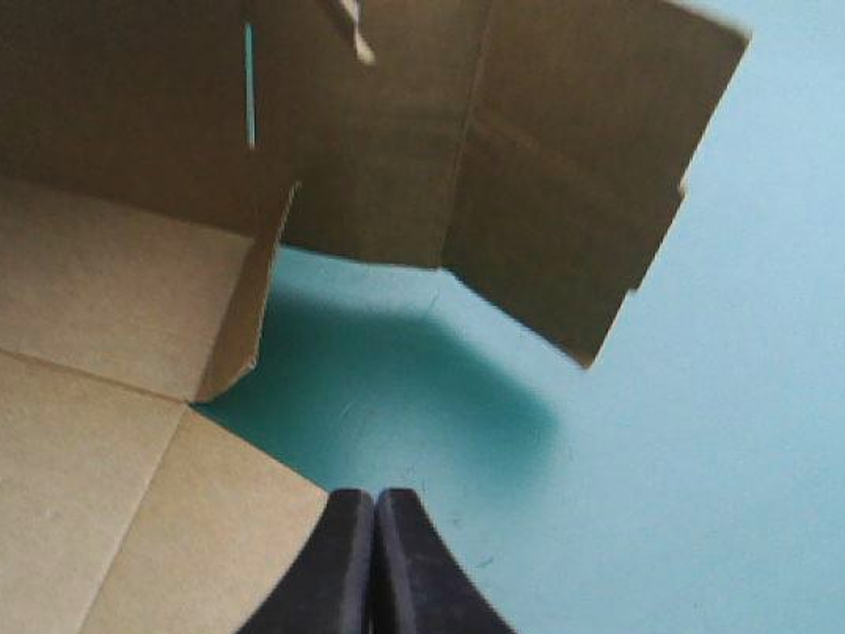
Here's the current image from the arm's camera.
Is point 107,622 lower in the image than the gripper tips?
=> Yes.
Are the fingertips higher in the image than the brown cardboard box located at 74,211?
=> No.
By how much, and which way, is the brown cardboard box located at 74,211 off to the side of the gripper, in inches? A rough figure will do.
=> The side-to-side move that centers the gripper on the brown cardboard box located at 74,211 is 6 in to the left.
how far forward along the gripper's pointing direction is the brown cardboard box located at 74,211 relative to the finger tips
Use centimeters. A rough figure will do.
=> Only counting the approach direction, the brown cardboard box located at 74,211 is forward of the fingertip plane by 33 cm.
